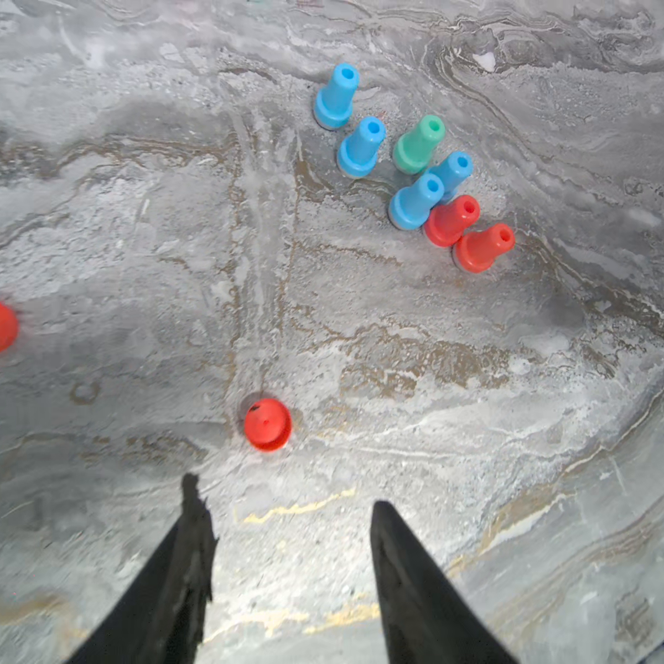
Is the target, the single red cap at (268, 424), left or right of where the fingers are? Left
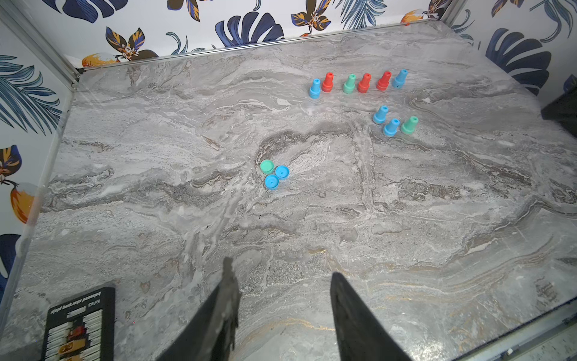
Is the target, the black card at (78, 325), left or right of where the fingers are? Left
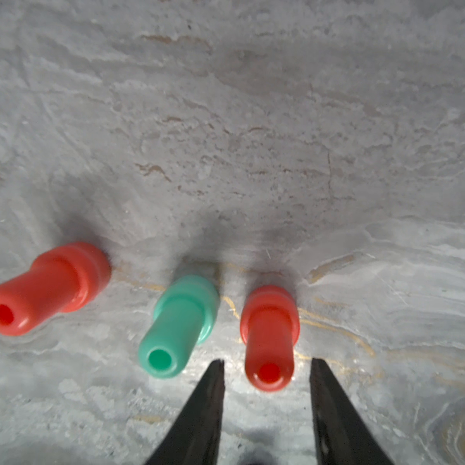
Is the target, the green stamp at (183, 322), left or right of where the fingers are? Left
